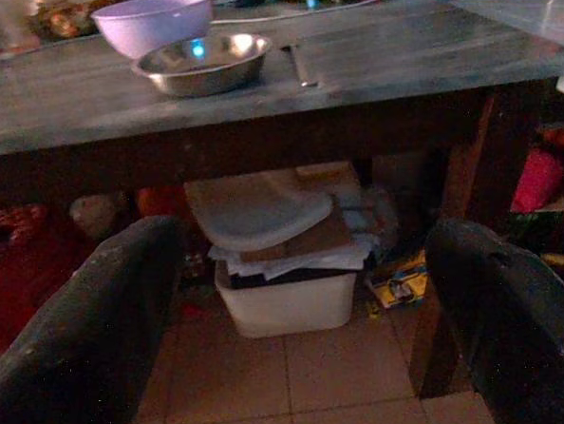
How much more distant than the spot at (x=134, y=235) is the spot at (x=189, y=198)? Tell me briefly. Close to 30.4in.
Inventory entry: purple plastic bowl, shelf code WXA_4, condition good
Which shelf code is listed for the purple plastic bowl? The shelf code listed for the purple plastic bowl is WXA_4.
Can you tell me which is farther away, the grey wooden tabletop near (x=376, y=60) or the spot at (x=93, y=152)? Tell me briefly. That's the grey wooden tabletop near (x=376, y=60).
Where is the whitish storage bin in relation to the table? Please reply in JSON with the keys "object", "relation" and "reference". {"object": "whitish storage bin", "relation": "under", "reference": "table"}
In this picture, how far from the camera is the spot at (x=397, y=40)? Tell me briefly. Maybe 19.4in.
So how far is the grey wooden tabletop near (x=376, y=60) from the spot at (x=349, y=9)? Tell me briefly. Just about 11.6in.
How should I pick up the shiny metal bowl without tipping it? Grip the rim and keep it level
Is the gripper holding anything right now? No, nothing
